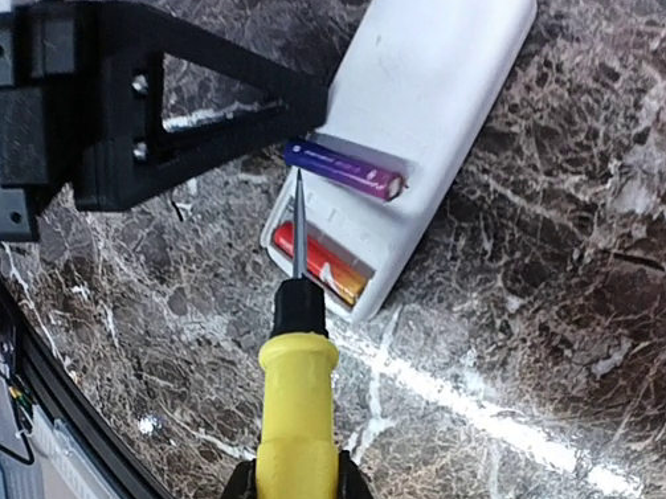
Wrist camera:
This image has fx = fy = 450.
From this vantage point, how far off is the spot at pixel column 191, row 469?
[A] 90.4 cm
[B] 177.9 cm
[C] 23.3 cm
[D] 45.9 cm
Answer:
[C]
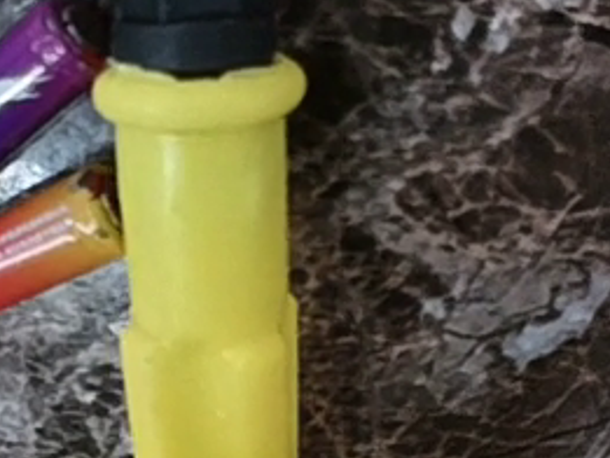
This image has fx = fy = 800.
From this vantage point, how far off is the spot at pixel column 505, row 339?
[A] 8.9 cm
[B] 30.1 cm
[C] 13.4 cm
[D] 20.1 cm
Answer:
[A]
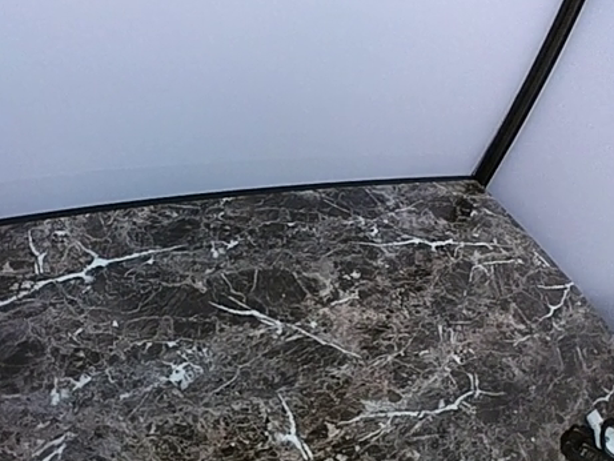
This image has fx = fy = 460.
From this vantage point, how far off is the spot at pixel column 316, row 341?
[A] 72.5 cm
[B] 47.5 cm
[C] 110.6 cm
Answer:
[B]
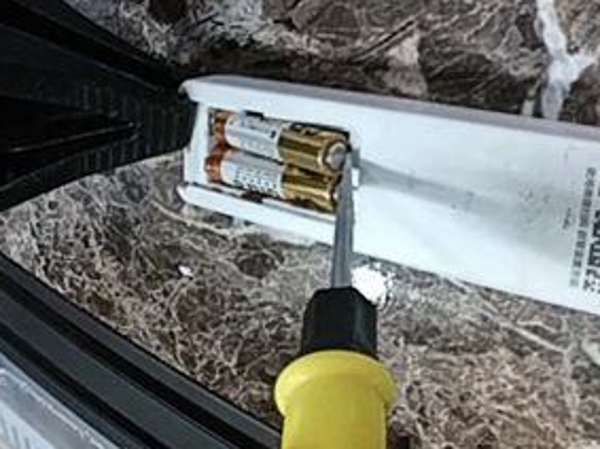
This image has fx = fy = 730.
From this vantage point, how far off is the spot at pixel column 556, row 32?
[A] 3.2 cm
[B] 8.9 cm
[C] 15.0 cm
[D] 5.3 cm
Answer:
[C]
